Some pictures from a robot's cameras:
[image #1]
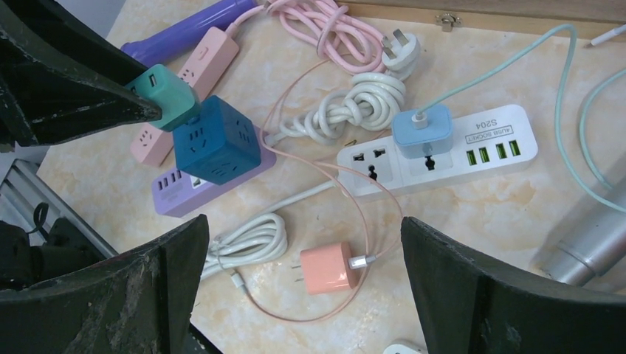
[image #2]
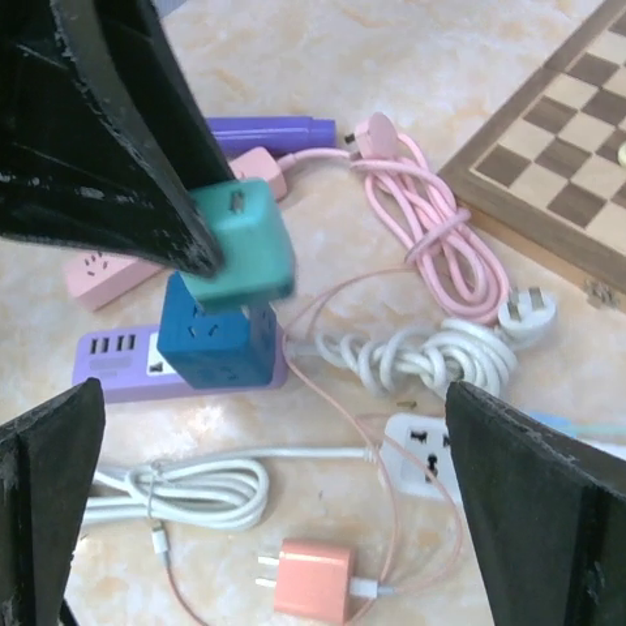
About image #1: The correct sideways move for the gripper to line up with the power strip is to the right.
